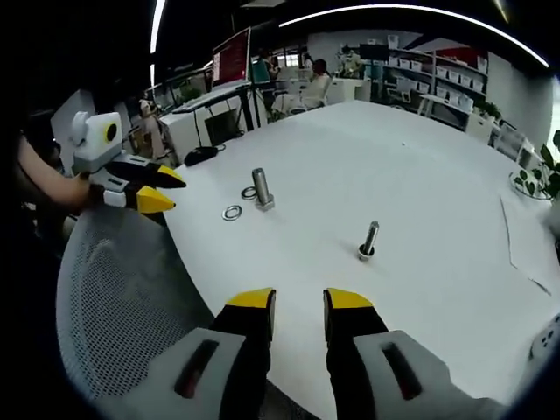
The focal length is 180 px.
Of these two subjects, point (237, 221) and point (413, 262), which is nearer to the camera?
point (413, 262)

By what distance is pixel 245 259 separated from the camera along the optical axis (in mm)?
234

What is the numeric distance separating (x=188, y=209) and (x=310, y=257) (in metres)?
0.260

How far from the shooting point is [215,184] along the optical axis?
387 mm

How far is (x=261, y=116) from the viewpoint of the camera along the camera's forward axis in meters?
2.291

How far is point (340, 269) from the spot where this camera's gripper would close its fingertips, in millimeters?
95

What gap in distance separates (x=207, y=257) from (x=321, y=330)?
180 millimetres

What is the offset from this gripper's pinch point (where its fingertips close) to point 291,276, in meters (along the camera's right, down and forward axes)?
(-0.011, 0.025, 0.082)

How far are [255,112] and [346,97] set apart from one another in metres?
2.121

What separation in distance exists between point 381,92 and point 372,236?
4.750m

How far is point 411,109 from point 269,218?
196.22 inches

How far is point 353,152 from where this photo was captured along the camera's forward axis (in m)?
0.424

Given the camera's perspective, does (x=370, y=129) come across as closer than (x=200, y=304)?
No

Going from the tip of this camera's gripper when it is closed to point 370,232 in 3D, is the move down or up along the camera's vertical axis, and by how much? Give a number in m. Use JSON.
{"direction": "up", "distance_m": 0.030}

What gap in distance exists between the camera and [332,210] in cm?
28.4

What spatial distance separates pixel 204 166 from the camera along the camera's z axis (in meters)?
0.469

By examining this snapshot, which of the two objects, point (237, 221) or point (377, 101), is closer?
point (237, 221)

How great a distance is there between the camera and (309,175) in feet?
1.195

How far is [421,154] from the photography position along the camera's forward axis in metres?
0.405

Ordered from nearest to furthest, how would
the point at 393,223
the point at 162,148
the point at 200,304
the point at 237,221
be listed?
the point at 200,304, the point at 393,223, the point at 237,221, the point at 162,148

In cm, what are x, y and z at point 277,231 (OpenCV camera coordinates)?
(-2.0, 3.3, 26.4)

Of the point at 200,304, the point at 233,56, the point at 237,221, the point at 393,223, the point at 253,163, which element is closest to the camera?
the point at 200,304

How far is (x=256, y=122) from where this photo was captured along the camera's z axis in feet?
6.784

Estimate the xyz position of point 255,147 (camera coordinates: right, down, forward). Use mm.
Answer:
(-104, -177, 508)

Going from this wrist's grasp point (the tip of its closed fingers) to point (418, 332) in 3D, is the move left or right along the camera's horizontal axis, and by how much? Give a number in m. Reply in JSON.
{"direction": "right", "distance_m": 0.125}

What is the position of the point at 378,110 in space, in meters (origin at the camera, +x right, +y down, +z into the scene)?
(0.441, -0.501, 0.774)

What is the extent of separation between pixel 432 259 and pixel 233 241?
0.285 meters
